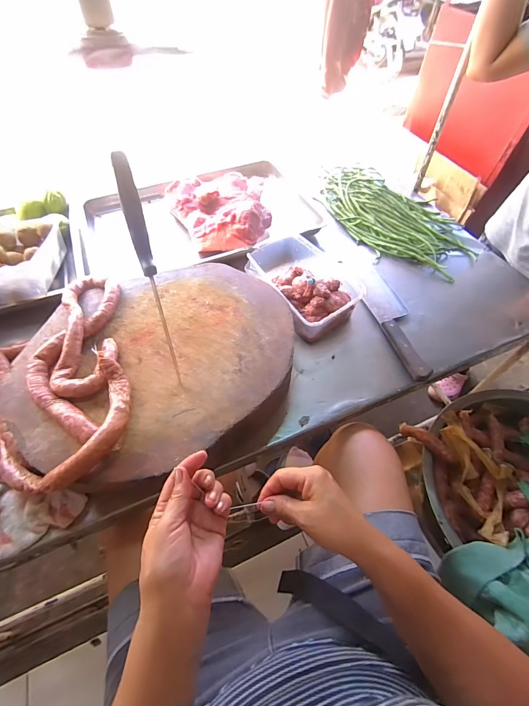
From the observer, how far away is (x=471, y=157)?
158.1 centimetres

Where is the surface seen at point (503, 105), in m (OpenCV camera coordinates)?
(1.007, -1.047, 1.340)

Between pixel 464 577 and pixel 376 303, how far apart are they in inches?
20.09

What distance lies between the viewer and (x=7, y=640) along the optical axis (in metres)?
0.976

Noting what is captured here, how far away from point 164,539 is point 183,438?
17.1cm

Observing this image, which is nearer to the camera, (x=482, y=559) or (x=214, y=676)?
(x=214, y=676)

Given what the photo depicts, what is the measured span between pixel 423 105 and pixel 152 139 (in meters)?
1.229

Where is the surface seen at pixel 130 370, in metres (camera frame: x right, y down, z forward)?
(-0.214, 0.026, 0.535)

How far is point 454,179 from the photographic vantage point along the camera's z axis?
1.462 metres

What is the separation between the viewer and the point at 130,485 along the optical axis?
0.549m

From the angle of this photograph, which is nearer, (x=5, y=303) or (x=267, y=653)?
(x=267, y=653)

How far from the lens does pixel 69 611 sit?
3.384 ft

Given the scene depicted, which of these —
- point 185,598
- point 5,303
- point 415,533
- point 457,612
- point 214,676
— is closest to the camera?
point 185,598

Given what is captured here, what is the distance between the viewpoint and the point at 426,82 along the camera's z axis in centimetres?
142.5

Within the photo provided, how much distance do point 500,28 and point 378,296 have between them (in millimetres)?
633

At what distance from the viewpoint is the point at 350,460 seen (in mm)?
580

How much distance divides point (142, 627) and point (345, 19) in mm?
894

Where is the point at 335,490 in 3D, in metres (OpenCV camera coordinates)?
(0.075, 0.146, 0.367)

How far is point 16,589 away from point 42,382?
0.964 metres

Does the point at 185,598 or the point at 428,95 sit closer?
the point at 185,598

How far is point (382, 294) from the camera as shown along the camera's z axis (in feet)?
2.414

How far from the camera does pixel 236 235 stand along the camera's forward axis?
2.598 feet

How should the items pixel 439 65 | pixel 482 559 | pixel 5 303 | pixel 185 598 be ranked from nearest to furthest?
pixel 185 598 < pixel 482 559 < pixel 5 303 < pixel 439 65
